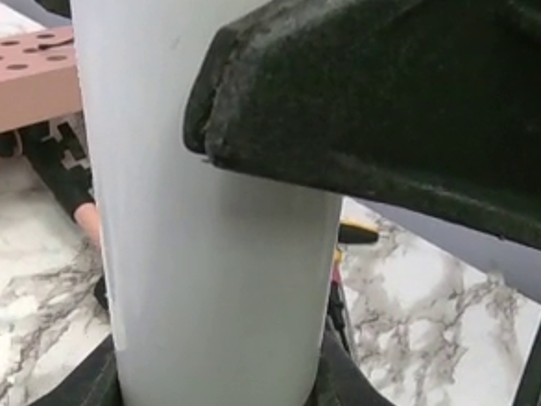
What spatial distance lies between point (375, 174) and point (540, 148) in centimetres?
2.6

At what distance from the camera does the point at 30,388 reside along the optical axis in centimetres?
46.9

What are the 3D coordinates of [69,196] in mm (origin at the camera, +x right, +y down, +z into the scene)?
(-159, -5, 571)

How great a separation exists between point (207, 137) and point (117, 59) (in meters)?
0.02

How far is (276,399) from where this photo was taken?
104 millimetres

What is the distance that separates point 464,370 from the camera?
1.950 ft

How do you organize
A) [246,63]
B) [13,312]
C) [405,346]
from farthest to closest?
1. [405,346]
2. [13,312]
3. [246,63]

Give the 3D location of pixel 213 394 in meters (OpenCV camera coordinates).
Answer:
(-0.008, 0.027, 0.099)

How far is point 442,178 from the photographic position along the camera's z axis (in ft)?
0.29

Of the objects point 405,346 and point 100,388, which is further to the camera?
point 405,346

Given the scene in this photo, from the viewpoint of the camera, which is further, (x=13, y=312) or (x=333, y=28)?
(x=13, y=312)

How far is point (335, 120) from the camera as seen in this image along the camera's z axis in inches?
2.90

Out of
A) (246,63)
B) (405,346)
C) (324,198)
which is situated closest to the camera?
(246,63)

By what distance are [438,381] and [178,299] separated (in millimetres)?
524

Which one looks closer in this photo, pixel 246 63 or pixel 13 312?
pixel 246 63

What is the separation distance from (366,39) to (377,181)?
0.02 metres

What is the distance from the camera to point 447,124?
0.273 ft

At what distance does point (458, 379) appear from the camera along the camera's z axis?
23.02 inches

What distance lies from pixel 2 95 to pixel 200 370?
1.499ft

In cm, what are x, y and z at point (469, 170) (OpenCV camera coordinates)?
(2.4, -0.4, 9.0)

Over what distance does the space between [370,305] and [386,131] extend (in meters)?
0.56

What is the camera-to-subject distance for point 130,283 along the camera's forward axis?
0.307 ft

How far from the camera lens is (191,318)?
0.09 m
